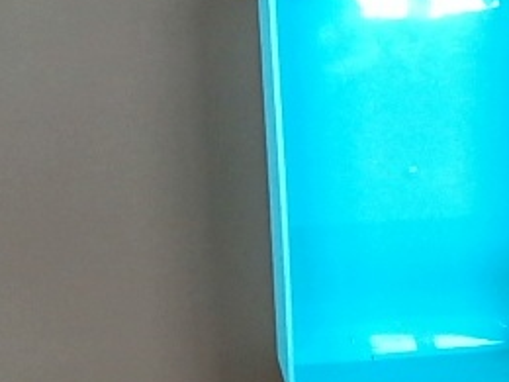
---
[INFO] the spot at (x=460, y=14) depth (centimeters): 61.5
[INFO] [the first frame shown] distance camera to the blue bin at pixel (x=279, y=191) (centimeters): 50.8
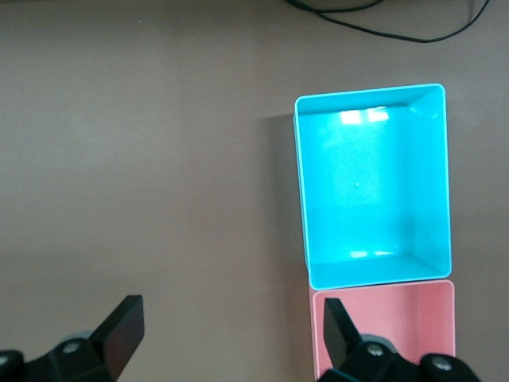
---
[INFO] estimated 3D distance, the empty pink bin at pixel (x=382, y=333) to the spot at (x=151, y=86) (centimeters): 67.6
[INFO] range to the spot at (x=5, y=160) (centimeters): 60.1
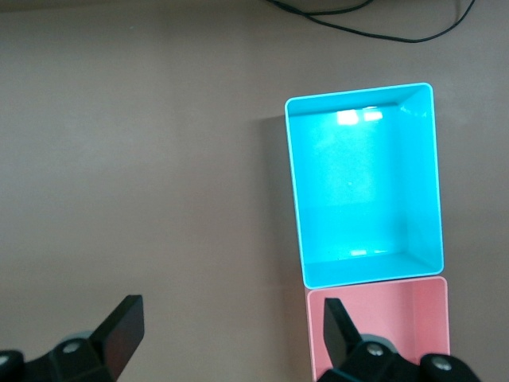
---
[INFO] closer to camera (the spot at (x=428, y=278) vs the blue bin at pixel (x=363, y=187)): spot at (x=428, y=278)
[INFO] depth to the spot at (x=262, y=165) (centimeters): 60.8
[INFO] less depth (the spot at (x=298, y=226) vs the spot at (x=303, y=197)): spot at (x=298, y=226)
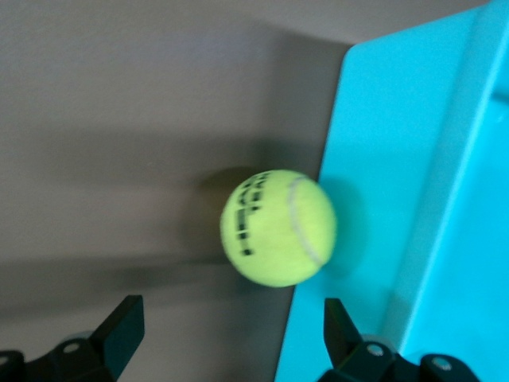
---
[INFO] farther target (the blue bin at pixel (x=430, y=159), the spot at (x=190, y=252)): spot at (x=190, y=252)
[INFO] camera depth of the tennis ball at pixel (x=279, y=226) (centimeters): 15.6
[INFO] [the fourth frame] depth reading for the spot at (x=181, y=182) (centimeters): 18.6
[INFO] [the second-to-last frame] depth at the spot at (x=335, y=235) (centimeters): 62.1
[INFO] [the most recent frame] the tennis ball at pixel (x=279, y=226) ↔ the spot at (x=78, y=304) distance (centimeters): 13.0
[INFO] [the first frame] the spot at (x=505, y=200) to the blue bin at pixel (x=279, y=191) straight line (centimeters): 22.1
